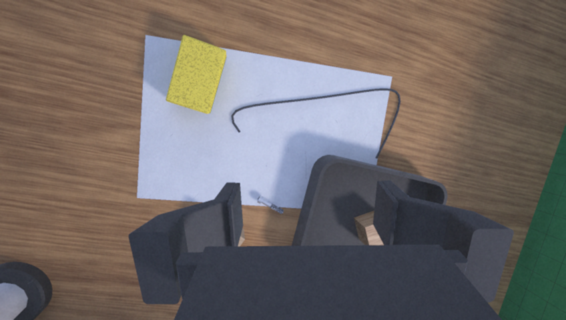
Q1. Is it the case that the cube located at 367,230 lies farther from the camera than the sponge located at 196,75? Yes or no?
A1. yes

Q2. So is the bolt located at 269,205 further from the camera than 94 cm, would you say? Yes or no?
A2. no

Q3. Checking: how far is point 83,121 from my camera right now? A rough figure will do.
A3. around 39 cm

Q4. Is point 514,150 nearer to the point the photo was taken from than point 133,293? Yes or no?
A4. no

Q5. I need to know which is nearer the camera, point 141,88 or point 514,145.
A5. point 141,88

